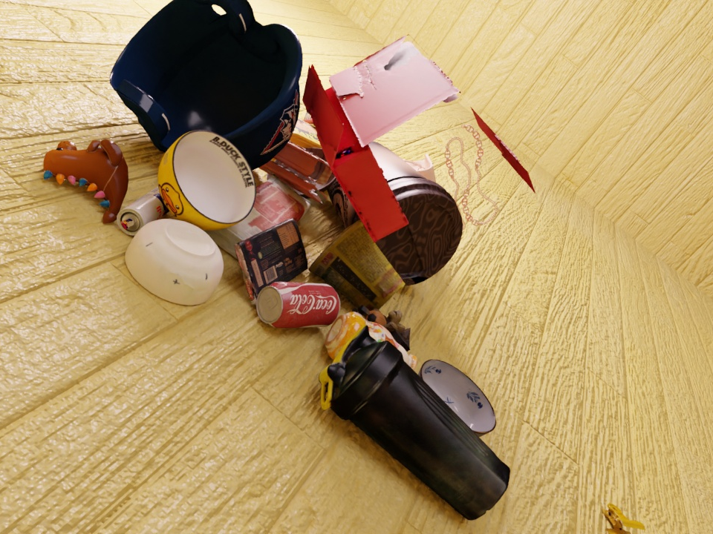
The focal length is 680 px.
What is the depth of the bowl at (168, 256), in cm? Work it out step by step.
Edges: (125, 262), (223, 262)
Actual span ≈ 10.8 cm
Apparent span = 223 - 125 = 98 px
Distance from the camera = focal length × actual span / apparent span = 680 × 10.8 / 98 = 74.9 cm
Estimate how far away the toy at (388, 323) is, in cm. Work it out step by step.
Edges: (356, 308), (410, 349)
Actual span ≈ 8.6 cm
Apparent span = √((410 - 356)² + (349 - 308)²) = 68 px
Distance from the camera = focal length × actual span / apparent span = 680 × 8.6 / 68 = 86.0 cm
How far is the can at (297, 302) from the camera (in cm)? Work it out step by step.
Edges: (255, 303), (340, 303)
Actual span ≈ 10.1 cm
Apparent span = 340 - 255 = 85 px
Distance from the camera = focal length × actual span / apparent span = 680 × 10.1 / 85 = 80.8 cm
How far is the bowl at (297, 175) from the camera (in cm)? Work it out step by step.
Edges: (265, 163), (323, 199)
Actual span ≈ 10.9 cm
Apparent span = √((323 - 265)² + (199 - 163)²) = 68 px
Distance from the camera = focal length × actual span / apparent span = 680 × 10.9 / 68 = 109.0 cm
